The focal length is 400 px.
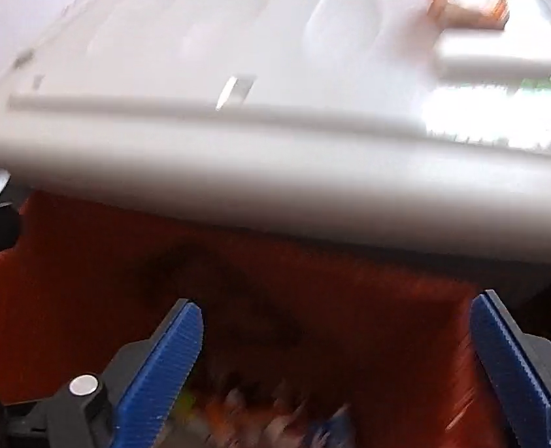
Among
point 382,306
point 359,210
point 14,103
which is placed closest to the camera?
point 359,210

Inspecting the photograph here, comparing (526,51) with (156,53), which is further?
(156,53)

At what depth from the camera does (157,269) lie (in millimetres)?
336

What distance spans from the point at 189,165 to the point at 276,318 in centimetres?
15.5

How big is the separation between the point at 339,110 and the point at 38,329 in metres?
0.33

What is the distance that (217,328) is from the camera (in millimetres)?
400

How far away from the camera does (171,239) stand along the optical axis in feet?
0.94

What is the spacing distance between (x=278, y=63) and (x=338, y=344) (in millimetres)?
233

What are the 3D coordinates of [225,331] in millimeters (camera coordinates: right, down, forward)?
(-53, 109, 401)

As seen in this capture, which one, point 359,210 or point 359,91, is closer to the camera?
point 359,210

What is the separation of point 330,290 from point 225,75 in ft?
0.58

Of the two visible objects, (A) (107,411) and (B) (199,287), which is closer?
(A) (107,411)

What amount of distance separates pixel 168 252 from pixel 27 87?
0.747 feet

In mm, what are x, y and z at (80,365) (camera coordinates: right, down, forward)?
(-217, 154, 383)

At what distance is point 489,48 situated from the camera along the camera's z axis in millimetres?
263

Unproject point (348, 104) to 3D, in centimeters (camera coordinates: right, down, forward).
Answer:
(4.8, -8.0, 25.9)

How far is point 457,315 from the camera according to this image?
0.22m

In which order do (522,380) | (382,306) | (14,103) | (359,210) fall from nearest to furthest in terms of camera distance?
(522,380) → (359,210) → (382,306) → (14,103)

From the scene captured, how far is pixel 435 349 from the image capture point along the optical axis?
0.757 feet

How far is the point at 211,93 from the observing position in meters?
0.28

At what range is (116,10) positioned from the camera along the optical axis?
0.41m

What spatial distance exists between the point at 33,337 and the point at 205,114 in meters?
0.26

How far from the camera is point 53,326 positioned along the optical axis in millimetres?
341
